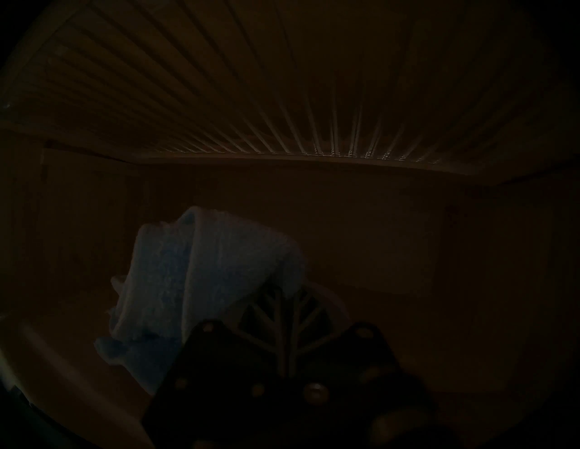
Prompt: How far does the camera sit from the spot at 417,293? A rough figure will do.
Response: The spot at 417,293 lies at roughly 289 mm from the camera.

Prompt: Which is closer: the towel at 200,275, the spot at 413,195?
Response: In the comparison between the towel at 200,275 and the spot at 413,195, the closer to the camera is the towel at 200,275.

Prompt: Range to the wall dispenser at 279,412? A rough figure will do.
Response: I don't see a wall dispenser.

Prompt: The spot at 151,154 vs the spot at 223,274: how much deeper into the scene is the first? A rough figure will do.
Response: Along the optical axis, the spot at 151,154 is offset behind the spot at 223,274 by 162 mm.

